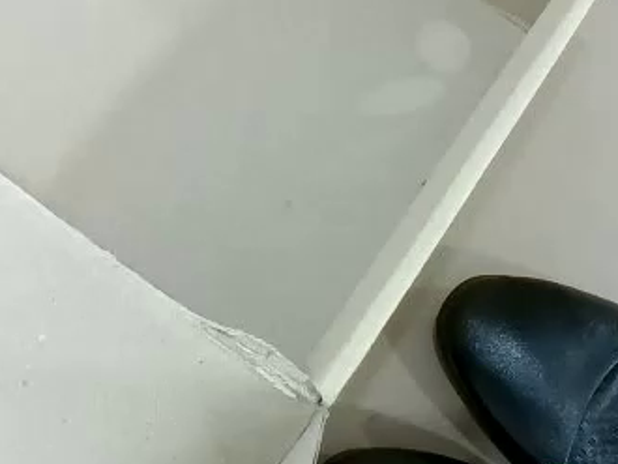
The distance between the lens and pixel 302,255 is 0.276 metres.
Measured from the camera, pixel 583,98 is 0.308 metres away.
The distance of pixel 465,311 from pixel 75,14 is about 0.216 metres.
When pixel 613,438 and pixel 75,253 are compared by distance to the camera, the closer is pixel 75,253.
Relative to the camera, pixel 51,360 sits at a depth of 0.152 metres.
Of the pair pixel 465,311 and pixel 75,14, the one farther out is pixel 75,14.
